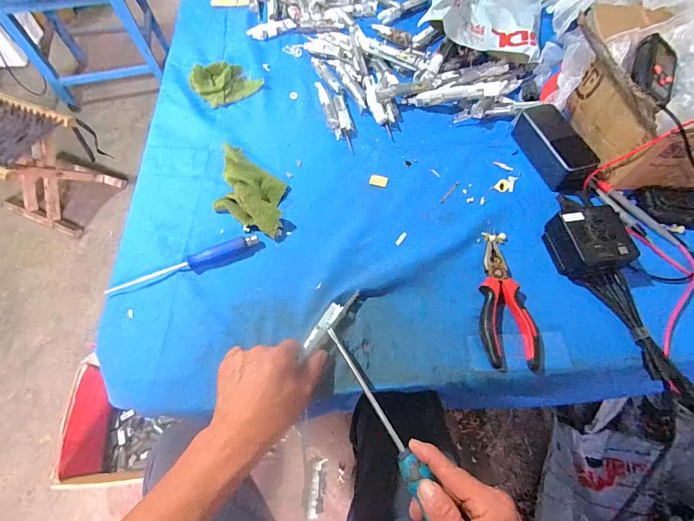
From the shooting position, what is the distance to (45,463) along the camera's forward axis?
2.796ft

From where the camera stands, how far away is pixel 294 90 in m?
0.618

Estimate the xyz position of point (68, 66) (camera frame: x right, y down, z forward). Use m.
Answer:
(-1.310, -0.909, 1.645)

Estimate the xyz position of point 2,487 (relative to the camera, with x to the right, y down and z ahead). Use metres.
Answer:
(-0.851, 0.561, 0.864)

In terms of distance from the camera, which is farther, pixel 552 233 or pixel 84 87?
pixel 84 87

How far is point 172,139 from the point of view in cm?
55.5

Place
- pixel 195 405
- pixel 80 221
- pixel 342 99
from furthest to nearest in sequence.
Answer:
pixel 80 221 > pixel 342 99 > pixel 195 405

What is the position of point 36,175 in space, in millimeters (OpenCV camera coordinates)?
(-1065, -292, 1201)

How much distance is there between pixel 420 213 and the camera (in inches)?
19.34

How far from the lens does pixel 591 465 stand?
2.818 feet

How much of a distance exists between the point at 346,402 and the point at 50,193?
1343mm

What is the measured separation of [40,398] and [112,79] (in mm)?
1331

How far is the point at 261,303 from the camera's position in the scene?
17.01 inches

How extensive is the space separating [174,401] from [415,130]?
0.510m

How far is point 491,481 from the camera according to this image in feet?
2.834

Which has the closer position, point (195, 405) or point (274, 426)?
point (274, 426)

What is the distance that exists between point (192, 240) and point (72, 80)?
61.32 inches

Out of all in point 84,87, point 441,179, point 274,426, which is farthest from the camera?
point 84,87

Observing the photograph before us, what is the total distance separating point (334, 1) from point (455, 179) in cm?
49.0

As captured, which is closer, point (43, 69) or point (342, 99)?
point (342, 99)

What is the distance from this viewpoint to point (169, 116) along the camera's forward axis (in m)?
0.580

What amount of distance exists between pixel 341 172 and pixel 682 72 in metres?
0.514

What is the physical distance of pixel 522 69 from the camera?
2.038 ft
